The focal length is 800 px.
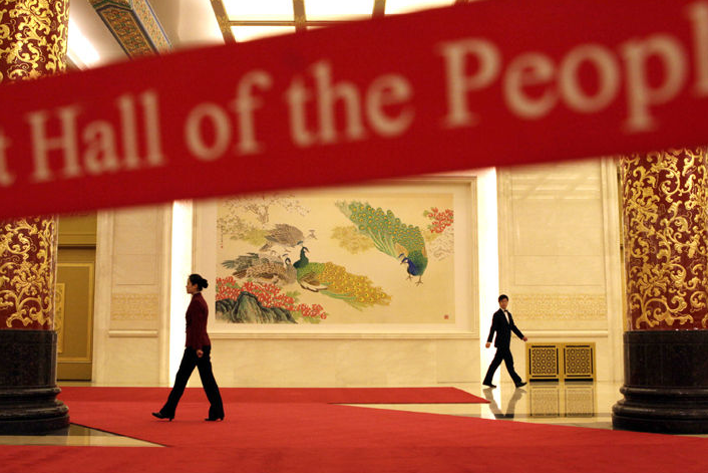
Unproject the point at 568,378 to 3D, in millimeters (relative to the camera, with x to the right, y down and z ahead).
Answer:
(3134, 2071, 11866)

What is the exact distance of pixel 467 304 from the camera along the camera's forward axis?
12.4 meters

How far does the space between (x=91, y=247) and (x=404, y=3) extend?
21.7 feet

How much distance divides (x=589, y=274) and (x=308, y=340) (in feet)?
14.2

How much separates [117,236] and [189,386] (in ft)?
8.39

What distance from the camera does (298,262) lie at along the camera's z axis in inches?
486

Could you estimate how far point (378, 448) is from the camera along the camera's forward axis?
4.91 m

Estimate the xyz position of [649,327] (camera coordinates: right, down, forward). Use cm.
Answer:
(217, 67, 597)

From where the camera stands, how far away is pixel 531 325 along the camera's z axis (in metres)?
12.0

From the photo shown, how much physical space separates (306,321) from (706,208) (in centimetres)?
722

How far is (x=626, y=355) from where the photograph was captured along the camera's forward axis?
6108mm

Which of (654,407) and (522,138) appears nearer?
(522,138)

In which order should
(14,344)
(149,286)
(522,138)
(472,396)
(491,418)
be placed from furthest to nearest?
1. (149,286)
2. (472,396)
3. (491,418)
4. (14,344)
5. (522,138)

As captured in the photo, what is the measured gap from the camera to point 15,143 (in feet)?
3.18

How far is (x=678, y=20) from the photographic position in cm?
85

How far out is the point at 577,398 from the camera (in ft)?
29.8

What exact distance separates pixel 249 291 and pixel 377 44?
11516mm

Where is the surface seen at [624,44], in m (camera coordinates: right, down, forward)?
(0.29, -0.20, 0.85)

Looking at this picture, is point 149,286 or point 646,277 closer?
point 646,277

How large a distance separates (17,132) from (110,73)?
138 millimetres

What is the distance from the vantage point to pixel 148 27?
9849 mm

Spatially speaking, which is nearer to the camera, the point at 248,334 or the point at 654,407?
the point at 654,407

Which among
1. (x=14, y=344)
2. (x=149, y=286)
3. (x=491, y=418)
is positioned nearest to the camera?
(x=14, y=344)
